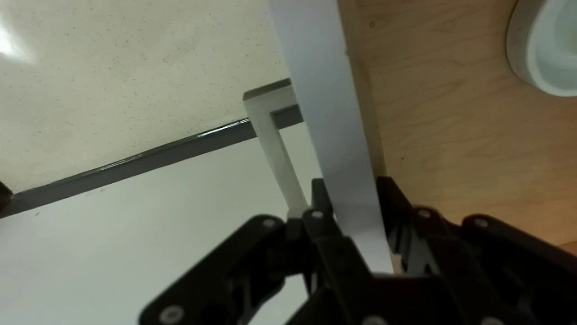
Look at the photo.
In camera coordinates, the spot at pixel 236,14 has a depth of seventy-six centimetres.
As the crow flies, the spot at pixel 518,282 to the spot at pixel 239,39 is seventy-nine centimetres.
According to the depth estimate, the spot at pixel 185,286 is nine centimetres from the camera.
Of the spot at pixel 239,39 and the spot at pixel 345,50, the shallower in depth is the spot at pixel 345,50.
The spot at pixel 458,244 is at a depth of ten centimetres.
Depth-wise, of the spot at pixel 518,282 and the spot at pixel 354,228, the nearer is the spot at pixel 518,282.
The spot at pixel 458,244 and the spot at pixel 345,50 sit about seven centimetres from each other.
